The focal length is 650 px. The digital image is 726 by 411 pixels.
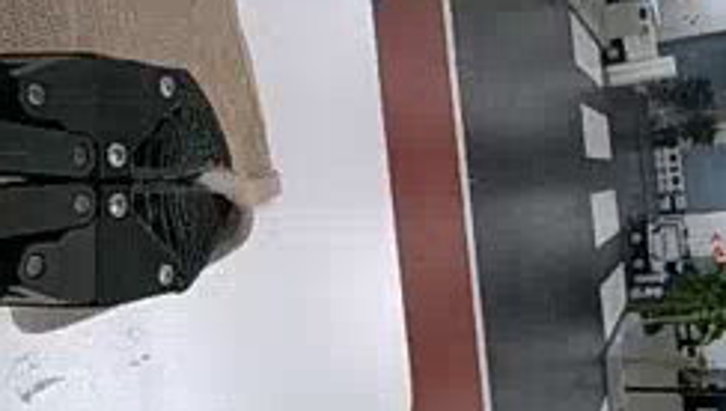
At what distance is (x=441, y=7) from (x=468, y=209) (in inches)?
39.36

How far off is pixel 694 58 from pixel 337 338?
14402 millimetres

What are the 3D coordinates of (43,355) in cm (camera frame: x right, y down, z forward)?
(-12.6, 6.0, 27.9)

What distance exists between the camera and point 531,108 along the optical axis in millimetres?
4503

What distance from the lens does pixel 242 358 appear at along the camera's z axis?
1.243 feet

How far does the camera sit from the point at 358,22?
0.523 meters

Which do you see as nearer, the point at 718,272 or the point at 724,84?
the point at 718,272

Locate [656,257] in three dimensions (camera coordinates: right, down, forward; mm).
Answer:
(4113, 740, 8654)

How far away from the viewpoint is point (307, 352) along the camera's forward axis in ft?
1.418

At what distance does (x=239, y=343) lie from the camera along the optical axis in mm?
378

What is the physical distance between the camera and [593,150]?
6.747 metres

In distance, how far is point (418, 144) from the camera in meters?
2.710

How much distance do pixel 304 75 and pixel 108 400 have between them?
24.4cm

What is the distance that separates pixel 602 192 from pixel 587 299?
1.771 metres

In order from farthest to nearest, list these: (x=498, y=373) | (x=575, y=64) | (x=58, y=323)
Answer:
(x=575, y=64)
(x=498, y=373)
(x=58, y=323)

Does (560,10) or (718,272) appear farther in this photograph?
(718,272)

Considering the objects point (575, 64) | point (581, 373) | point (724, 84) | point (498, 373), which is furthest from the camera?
point (724, 84)

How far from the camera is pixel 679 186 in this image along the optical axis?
528.18 inches

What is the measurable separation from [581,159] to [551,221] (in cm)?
162.4

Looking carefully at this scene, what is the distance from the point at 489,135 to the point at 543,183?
1182mm

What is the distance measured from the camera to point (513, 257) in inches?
148.59

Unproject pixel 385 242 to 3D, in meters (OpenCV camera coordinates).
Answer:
(0.020, 0.030, 0.532)

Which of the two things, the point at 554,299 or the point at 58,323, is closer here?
the point at 58,323
